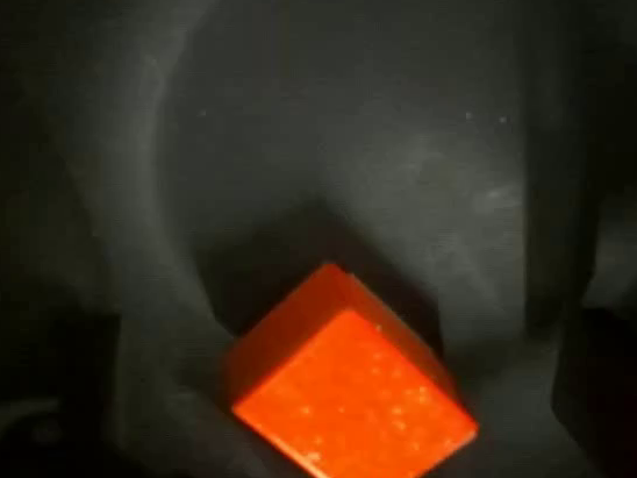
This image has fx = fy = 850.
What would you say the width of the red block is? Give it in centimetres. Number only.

3.9

